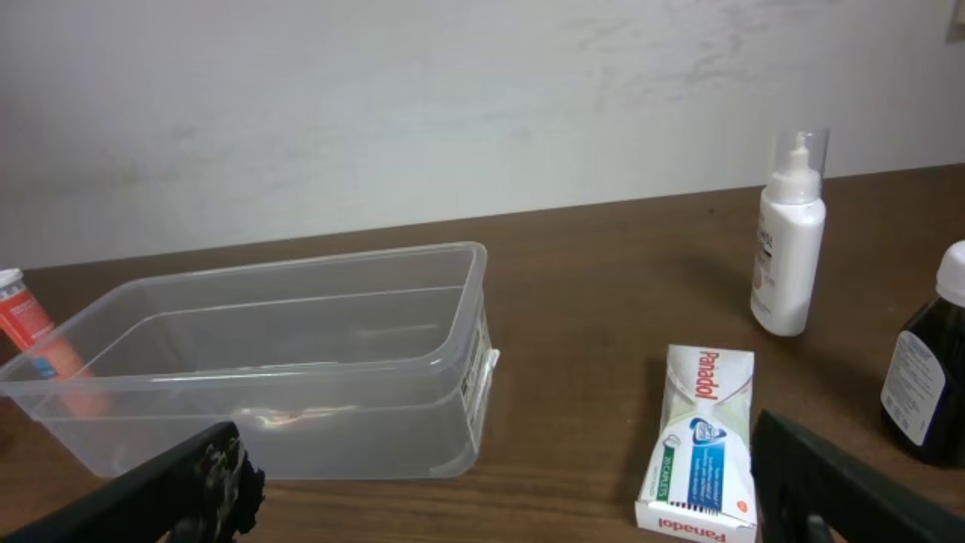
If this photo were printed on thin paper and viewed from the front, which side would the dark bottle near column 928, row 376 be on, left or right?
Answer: right
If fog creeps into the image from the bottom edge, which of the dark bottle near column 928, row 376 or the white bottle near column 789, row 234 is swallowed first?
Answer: the dark bottle
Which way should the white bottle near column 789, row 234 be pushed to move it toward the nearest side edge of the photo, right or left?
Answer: right
